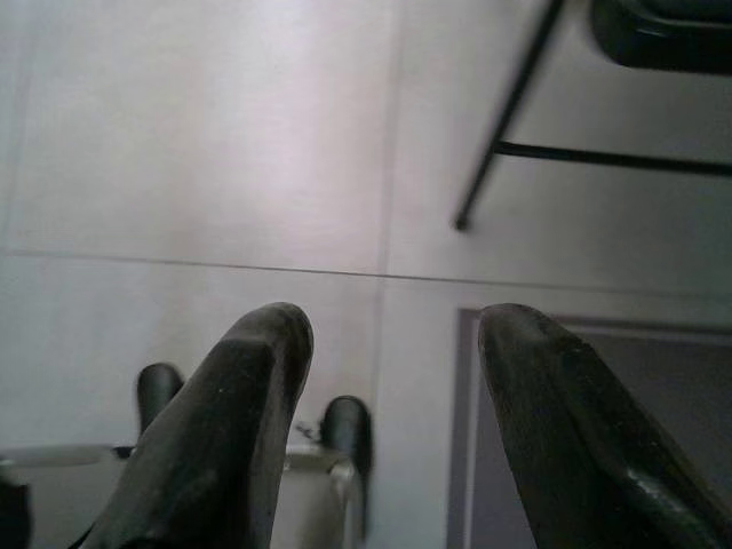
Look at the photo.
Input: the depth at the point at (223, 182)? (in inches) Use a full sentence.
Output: The estimated depth of the point at (223, 182) from the camera is 26.4 inches.
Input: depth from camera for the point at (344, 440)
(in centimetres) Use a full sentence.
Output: Along the camera's viewing axis, the point at (344, 440) is 59.8 centimetres out.
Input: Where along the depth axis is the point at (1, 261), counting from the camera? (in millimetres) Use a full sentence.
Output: From the lens, the point at (1, 261) is about 677 millimetres away.
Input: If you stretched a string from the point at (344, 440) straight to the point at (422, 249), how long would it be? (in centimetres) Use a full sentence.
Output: The Euclidean distance from the point at (344, 440) to the point at (422, 249) measures 27.7 centimetres.
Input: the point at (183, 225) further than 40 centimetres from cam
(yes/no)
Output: yes
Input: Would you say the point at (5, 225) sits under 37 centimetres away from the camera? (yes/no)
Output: no
